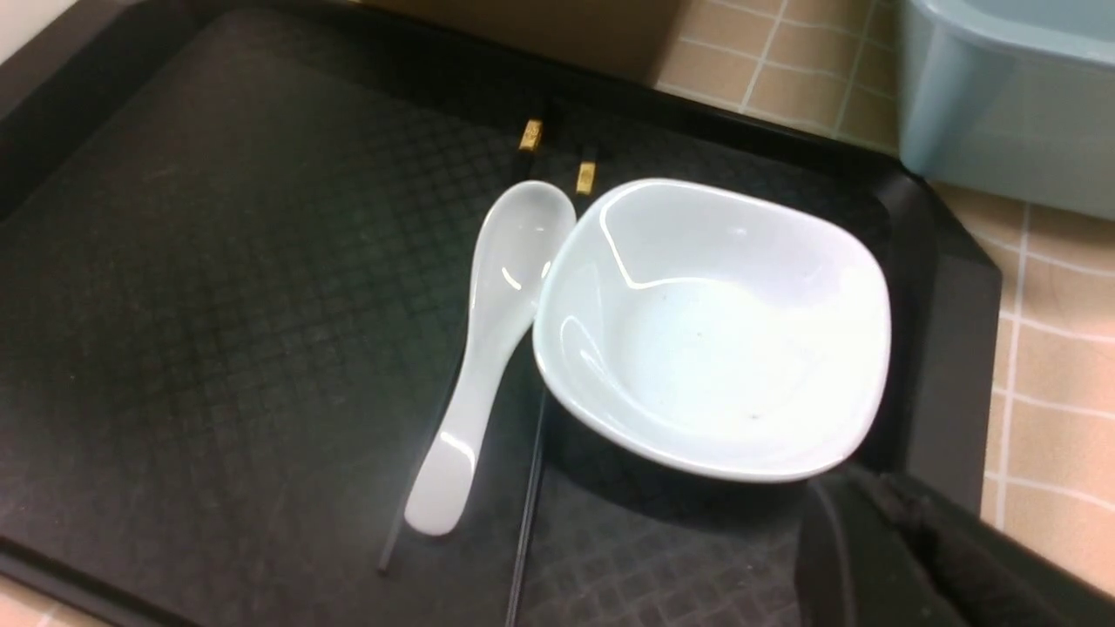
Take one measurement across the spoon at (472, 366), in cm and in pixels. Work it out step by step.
Physical span ≈ 14.8 cm
Edge pixels: (411, 525), (544, 183)
Apparent span = √((544 − 411)² + (525 − 183)²) = 367 px
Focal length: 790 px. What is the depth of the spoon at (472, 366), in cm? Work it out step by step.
Depth = focal length × physical span / apparent span = 790 × 14.8 / 367 = 31.9 cm
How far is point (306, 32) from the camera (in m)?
0.427
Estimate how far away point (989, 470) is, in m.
0.311
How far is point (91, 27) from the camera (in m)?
0.390
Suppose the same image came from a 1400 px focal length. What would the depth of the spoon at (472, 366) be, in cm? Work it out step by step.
Depth = focal length × physical span / apparent span = 1400 × 14.8 / 367 = 56.5 cm
